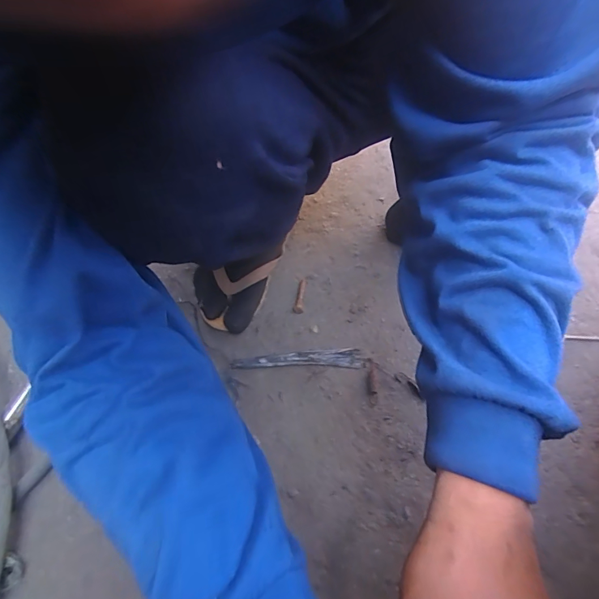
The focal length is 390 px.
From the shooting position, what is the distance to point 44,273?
192 mm

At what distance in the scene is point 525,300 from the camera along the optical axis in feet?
0.660

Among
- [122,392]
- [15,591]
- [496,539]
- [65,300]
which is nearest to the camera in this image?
[496,539]

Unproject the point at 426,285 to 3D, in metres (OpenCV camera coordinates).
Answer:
(0.082, -0.009, 0.252)

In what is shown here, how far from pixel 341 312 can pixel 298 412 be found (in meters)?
0.149

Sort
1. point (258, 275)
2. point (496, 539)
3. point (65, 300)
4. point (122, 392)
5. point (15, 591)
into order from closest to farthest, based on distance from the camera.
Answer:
point (496, 539)
point (65, 300)
point (122, 392)
point (15, 591)
point (258, 275)

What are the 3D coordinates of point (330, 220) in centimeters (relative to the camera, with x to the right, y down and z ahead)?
(4.9, -12.6, 62.9)

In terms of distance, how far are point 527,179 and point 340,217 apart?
432 millimetres

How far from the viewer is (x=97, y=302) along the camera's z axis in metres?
0.203

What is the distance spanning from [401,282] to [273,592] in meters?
0.199

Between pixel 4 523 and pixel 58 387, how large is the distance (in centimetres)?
24.9

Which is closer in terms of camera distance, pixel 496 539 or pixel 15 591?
pixel 496 539

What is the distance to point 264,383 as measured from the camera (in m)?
0.459

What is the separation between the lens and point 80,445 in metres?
0.211

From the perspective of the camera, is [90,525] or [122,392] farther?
[90,525]

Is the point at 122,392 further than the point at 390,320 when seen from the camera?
No

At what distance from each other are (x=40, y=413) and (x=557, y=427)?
0.259m

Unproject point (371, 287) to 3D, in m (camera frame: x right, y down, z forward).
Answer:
(0.101, -0.017, 0.553)

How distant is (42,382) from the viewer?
0.212 meters

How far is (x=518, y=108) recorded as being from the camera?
193 millimetres

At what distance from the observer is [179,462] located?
21.1 centimetres

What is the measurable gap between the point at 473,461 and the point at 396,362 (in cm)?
30.1

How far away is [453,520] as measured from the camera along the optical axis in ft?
0.576
